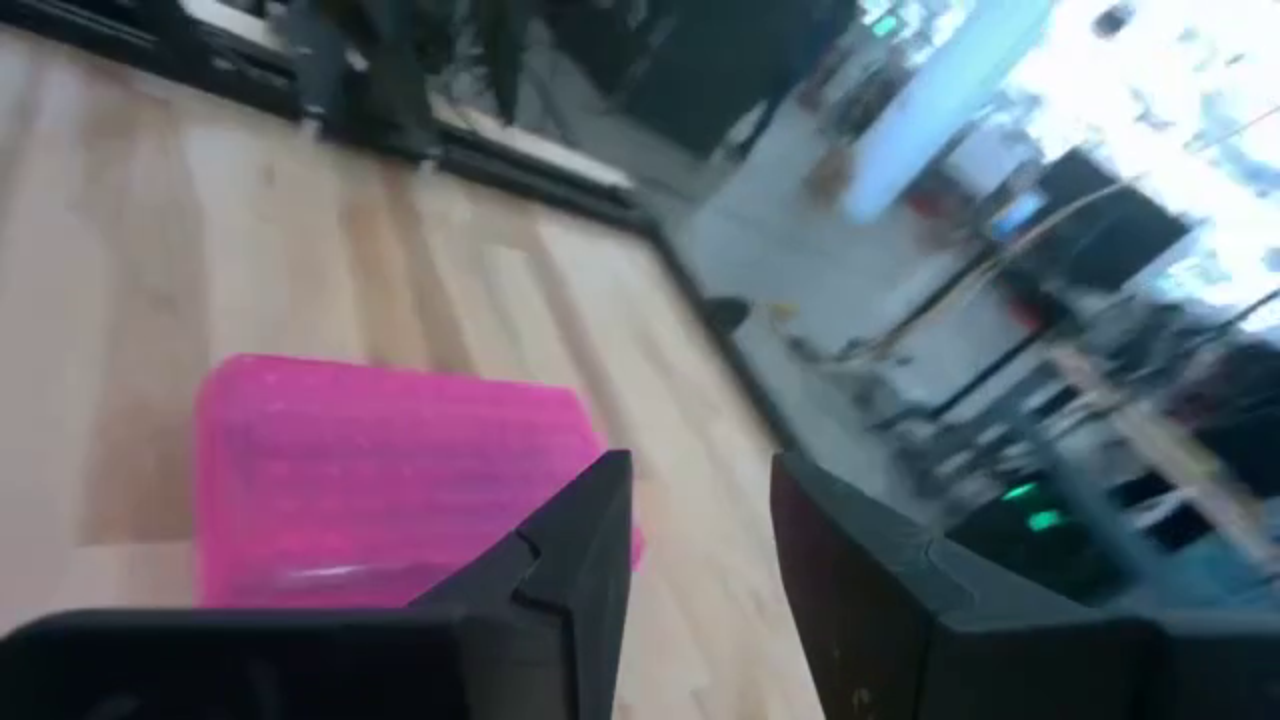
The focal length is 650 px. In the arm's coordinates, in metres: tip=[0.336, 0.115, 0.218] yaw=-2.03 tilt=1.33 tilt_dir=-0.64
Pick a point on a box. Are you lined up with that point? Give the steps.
Box: pixel (381, 481)
Spot straight below the gripper: below the picture
Error right in the picture ≈ -0.025 m
Error up in the picture ≈ 0.121 m
Picture right, in the arm's axes = (cos(yaw), sin(yaw)) = (cos(-2.03), sin(-2.03)) = (-0.443, -0.896)
Picture up, in the arm's axes = (-sin(yaw), cos(yaw)) = (0.896, -0.443)
Move = error right · picture right + error up · picture up = -0.025 · (-0.443, -0.896) + 0.121 · (0.896, -0.443) = (0.119, -0.031) m
New position = tip + move = (0.336, 0.115) + (0.119, -0.031) = (0.455, 0.084) m
Distance to move = √(0.119² + (-0.031)²) = 0.123 m
Lined up (within 0.02 m)? 0.123 ≥ 0.02, so no
